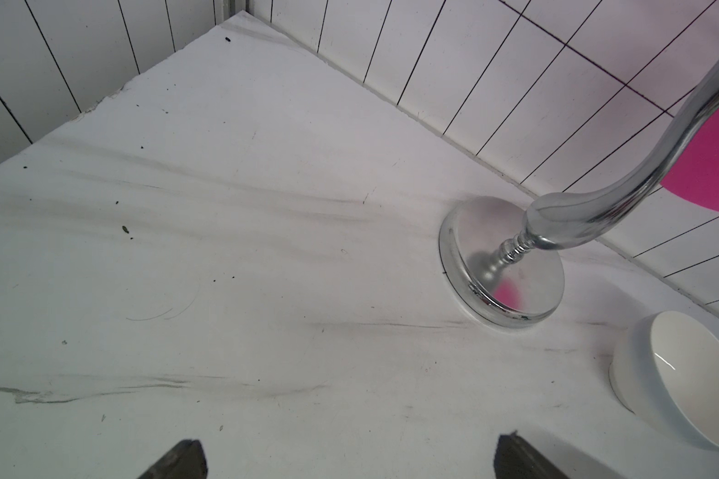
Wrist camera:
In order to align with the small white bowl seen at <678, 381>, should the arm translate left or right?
right
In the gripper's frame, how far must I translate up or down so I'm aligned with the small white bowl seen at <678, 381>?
down 0.155 m
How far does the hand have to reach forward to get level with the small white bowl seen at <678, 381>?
0.180 m
